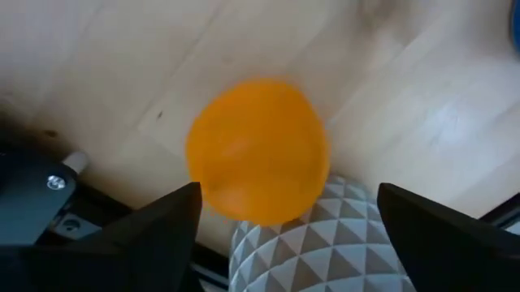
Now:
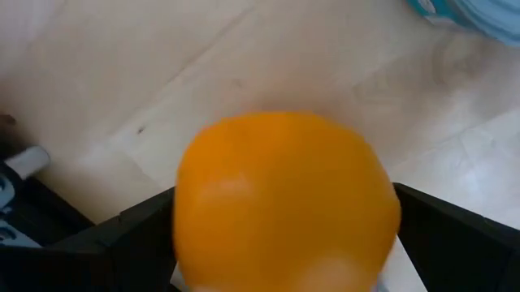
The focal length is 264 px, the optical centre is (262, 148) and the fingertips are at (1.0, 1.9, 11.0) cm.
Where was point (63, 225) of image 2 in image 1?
[110, 212]
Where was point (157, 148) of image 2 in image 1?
[175, 127]
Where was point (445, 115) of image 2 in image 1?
[376, 50]
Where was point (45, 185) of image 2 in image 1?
[89, 184]
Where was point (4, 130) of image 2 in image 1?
[48, 142]
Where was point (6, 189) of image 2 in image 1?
[69, 183]
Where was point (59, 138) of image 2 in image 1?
[95, 138]
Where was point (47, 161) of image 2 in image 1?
[87, 162]
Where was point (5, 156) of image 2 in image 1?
[59, 159]
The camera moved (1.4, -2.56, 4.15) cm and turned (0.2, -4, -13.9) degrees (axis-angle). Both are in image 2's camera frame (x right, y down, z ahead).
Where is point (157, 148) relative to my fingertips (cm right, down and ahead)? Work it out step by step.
Match in image 1: (175, 127)
Lens distortion: small
Corrected for the turn = (175, 127) rotated by (-0.2, 4, 13.9) degrees = (202, 111)
Shift in x = 202 - 157 = 45 px
Pixels from centre = 202 - 262 = -60 px
Depth = (focal length * move right - pixels from centre * move ahead) / shift = (264 * 1.4 - (-60) * 4.15) / 45 = (369.6 - (-249)) / 45 = 618.6 / 45 = 13.7 cm
Right of the camera = (x - centre x) * depth / focal length = (157 - 262) * 13.7 / 264 = -5.4 cm
Down from the camera = (y - centre y) * depth / focal length = (148 - 148) * 13.7 / 264 = 0.0 cm
Offset = (right, down, depth) - fingertips = (-5.4, 0.0, 13.7) - (1.0, 1.9, 11.0) = (-6.4, -1.9, 2.7) cm
Would closing now pinch that exact spot? no
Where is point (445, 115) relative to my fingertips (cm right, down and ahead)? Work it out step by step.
Match in image 1: (376, 50)
Lens distortion: small
Corrected for the turn = (376, 50) rotated by (-0.2, 4, 13.9) degrees = (419, 81)
Shift in y = 81 - 115 = -34 px
Pixels from centre = 81 - 148 = -67 px
Depth = (focal length * move down - pixels from centre * move ahead) / shift = (264 * (-2.56) - (-67) * 4.15) / (-34) = (-675.84 - (-278.05)) / (-34) = -397.79 / (-34) = 11.7 cm
Right of the camera = (x - centre x) * depth / focal length = (445 - 262) * 11.7 / 264 = 8.1 cm
Down from the camera = (y - centre y) * depth / focal length = (115 - 148) * 11.7 / 264 = -1.5 cm
Offset = (right, down, depth) - fingertips = (8.1, -1.5, 11.7) - (1.0, 1.9, 11.0) = (7.1, -3.4, 0.7) cm
Would closing now pinch that exact spot? no
